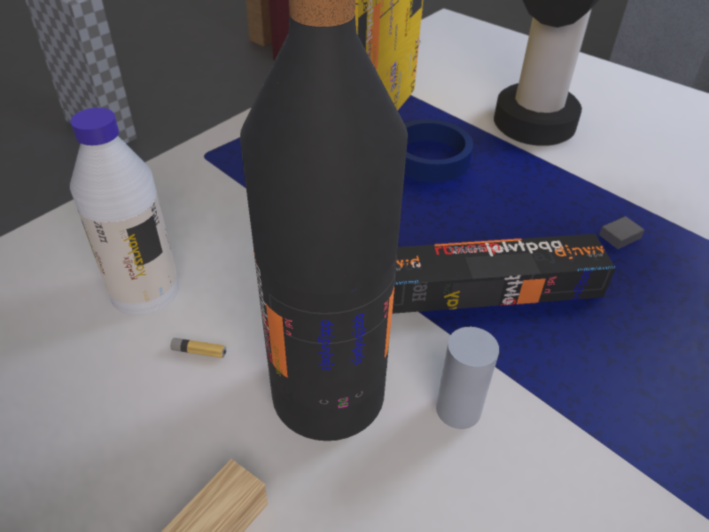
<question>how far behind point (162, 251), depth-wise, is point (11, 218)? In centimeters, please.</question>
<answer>About 131 cm</answer>
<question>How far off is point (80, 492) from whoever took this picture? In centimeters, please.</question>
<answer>About 43 cm</answer>
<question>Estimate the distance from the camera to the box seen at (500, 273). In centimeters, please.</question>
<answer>About 53 cm</answer>
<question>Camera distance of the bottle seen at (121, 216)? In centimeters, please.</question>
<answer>About 47 cm</answer>
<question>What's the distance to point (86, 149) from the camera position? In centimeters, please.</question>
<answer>About 45 cm</answer>
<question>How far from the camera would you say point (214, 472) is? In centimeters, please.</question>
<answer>About 44 cm</answer>
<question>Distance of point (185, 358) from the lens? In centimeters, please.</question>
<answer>About 51 cm</answer>
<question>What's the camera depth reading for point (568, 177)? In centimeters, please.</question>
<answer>About 70 cm</answer>
